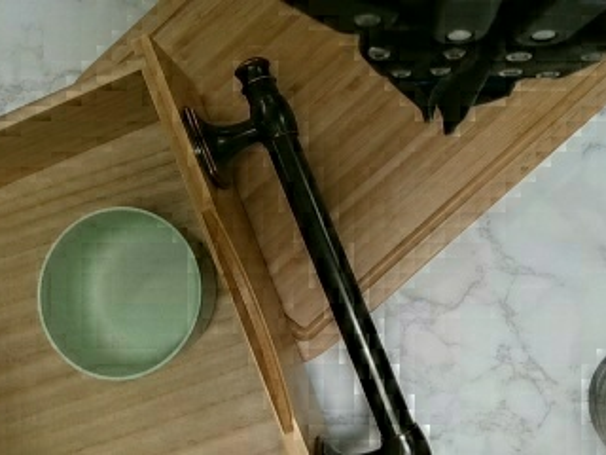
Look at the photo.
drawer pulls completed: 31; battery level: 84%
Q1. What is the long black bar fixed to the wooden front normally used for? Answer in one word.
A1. Pulling

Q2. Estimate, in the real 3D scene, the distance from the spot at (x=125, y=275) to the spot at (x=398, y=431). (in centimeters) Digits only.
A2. 22.4

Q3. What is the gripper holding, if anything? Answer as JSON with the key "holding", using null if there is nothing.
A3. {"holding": null}

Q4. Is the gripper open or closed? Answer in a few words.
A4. Closed or nearly closed

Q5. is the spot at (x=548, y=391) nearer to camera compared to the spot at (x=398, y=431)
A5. No.

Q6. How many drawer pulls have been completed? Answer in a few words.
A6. 31 drawer pulls

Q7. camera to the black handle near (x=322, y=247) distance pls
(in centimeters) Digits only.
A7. 37.0

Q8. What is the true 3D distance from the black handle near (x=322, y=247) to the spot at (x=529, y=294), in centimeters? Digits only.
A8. 17.7

